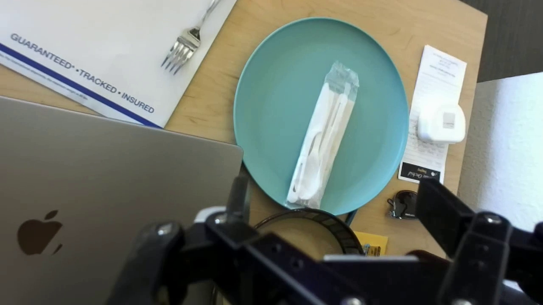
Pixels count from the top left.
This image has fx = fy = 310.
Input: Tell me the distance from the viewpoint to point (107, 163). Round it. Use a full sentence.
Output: Measured from the camera, point (107, 163) is 31cm away.
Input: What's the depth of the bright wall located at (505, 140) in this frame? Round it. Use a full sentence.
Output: From the look of it, the bright wall located at (505, 140) is 58cm from the camera.
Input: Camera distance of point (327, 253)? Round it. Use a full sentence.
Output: Measured from the camera, point (327, 253) is 42cm away.
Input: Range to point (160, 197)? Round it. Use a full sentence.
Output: Looking through the camera, point (160, 197) is about 33cm away.
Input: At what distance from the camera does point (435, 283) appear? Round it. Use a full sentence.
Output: The range from the camera to point (435, 283) is 8cm.
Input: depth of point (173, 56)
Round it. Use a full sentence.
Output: Relative to the camera, point (173, 56) sits at a depth of 36cm.
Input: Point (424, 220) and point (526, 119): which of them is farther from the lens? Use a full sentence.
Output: Of point (424, 220) and point (526, 119), the one farther from the camera is point (526, 119).
